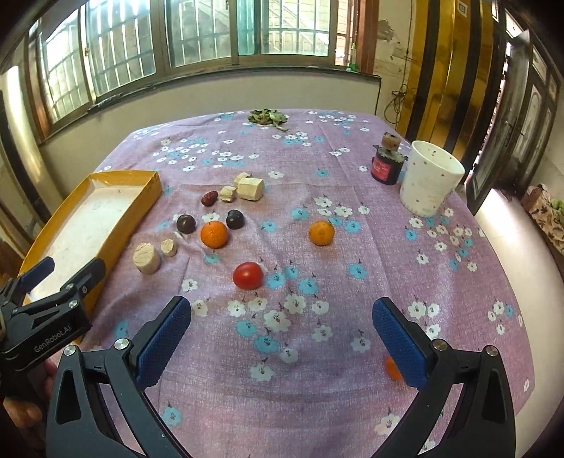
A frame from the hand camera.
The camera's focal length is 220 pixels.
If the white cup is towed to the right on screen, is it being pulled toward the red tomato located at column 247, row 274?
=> no
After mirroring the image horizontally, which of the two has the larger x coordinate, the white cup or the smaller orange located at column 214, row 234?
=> the smaller orange
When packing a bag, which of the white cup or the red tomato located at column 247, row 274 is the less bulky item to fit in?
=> the red tomato
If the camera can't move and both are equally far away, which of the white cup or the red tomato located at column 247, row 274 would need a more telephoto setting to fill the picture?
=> the red tomato
